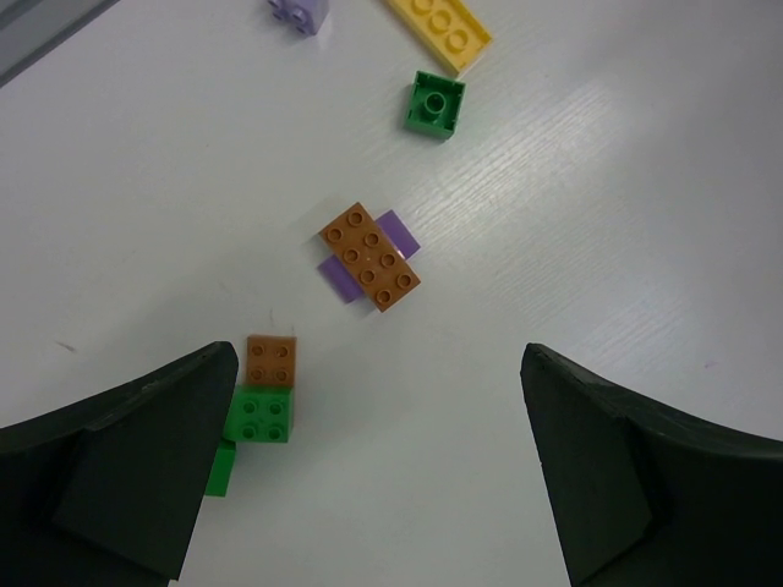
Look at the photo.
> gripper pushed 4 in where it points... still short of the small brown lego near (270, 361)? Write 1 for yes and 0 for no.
0
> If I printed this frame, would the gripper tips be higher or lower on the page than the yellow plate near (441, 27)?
lower
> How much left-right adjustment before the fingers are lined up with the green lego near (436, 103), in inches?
right 1.3
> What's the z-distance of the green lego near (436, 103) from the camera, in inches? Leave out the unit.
11.9
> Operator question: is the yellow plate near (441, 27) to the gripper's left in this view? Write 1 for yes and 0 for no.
0
